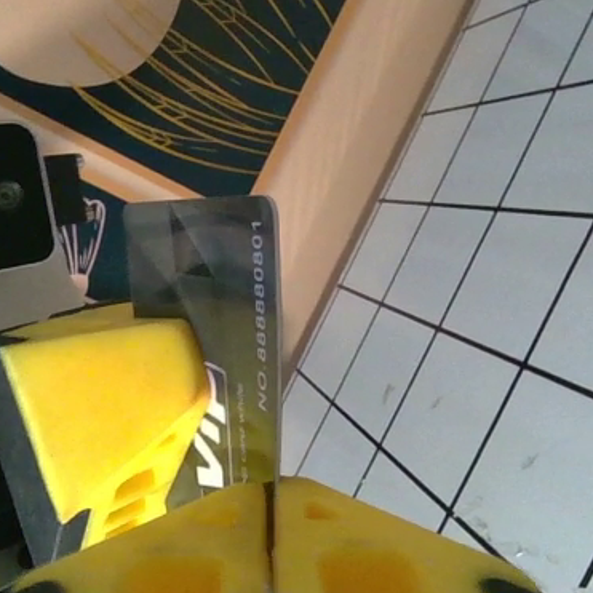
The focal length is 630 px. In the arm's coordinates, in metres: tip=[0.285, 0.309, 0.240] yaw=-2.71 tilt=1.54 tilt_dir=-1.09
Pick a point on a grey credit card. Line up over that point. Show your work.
Grey credit card: pixel (202, 254)
Where the gripper would land: right of the image
Error right in the image ≈ 0.019 m, after correcting for the viewing angle (in raw pixels, the point is left of the landing spot)
Error up in the image ≈ 0.029 m
Image right, in the arm's axes = (cos(yaw), sin(yaw)) = (cos(-2.71), sin(-2.71)) = (-0.908, -0.418)
Image up, in the arm's axes = (-sin(yaw), cos(yaw)) = (0.418, -0.908)
Move = error right * image right + error up * image up = 0.019 * (-0.908, -0.418) + 0.029 * (0.418, -0.908) = (-0.005, -0.034) m
Target = tip + move = (0.285, 0.309) + (-0.005, -0.034) = (0.280, 0.275) m
Distance to move = sqrt((-0.005)^2 + (-0.034)^2) = 0.034 m
Lined up already (within 0.02 m)? 0.034 >= 0.02, so no
